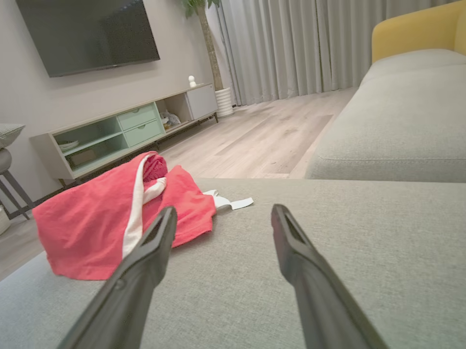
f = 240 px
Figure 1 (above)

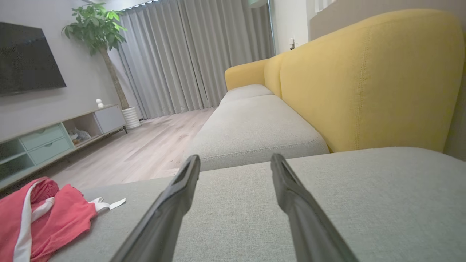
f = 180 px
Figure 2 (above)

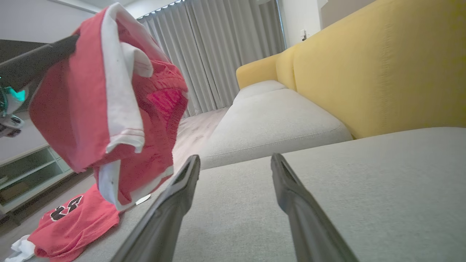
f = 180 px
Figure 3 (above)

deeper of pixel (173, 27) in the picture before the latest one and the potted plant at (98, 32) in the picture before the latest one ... pixel (173, 27) in the picture before the latest one
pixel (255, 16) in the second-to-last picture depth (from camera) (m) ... 3.1
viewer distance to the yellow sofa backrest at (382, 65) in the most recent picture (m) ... 0.5
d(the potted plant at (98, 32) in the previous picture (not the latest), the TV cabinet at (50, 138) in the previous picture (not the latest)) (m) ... 1.8
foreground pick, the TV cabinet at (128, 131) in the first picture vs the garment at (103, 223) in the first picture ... garment
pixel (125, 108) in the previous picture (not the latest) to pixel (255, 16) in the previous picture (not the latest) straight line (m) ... 2.8
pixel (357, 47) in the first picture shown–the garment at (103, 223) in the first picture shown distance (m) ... 3.6
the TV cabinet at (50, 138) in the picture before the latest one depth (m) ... 1.8
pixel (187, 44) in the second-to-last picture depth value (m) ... 3.3
